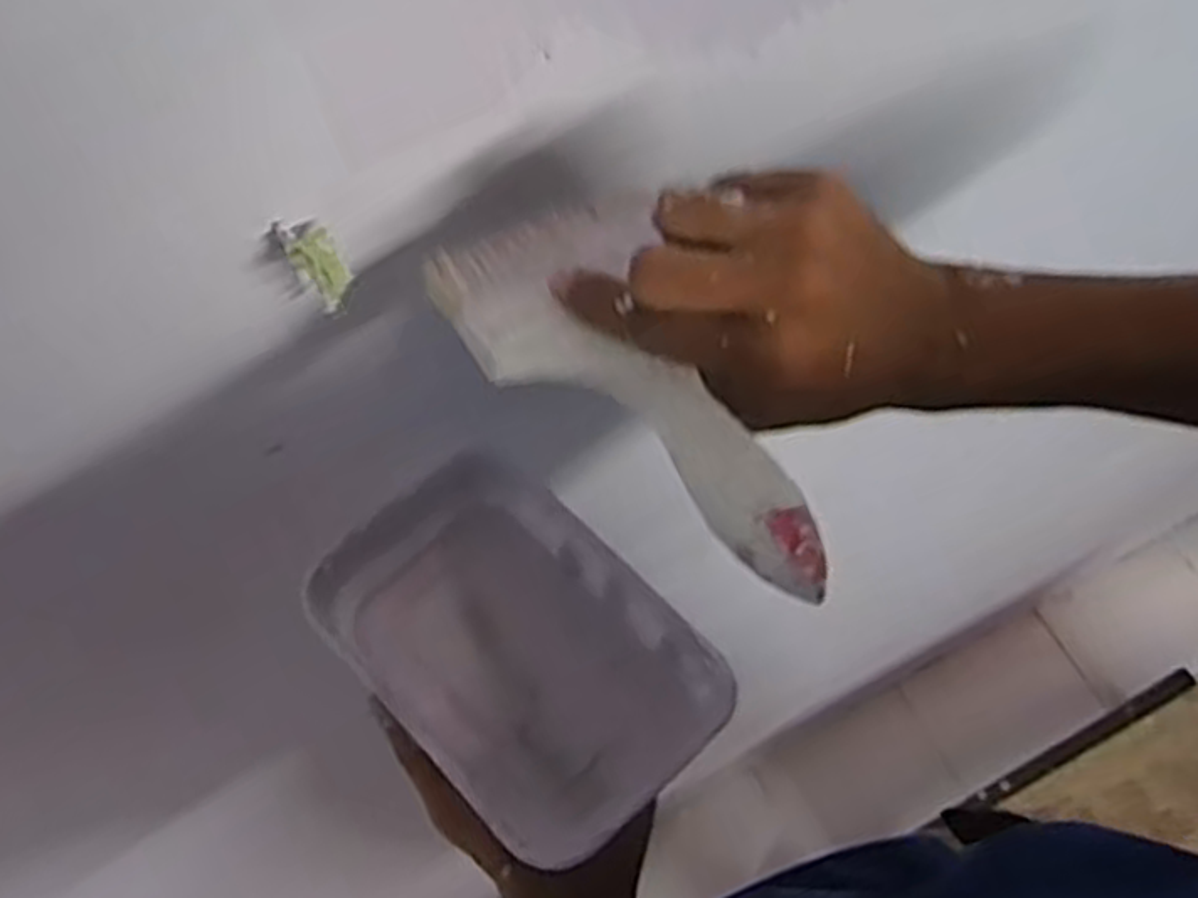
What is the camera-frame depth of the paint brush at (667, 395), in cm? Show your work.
Edges: (610, 197), (819, 604)
Actual span parallel to the image plane ~ 14.8 cm
Span in pixels = sqrt((819 - 610)**2 + (604 - 197)**2) = 458 px
Focal length ~ 1130 px
Distance = focal length * actual span / span in pixels = 1130 * 14.8 / 458 = 36.5 cm
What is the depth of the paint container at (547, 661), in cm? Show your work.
Edges: (384, 508), (654, 800)
Actual span parallel to the image plane ~ 17.6 cm
Span in pixels = sqrt((654 - 384)**2 + (800 - 508)**2) = 398 px
Distance = focal length * actual span / span in pixels = 1130 * 17.6 / 398 = 50.0 cm
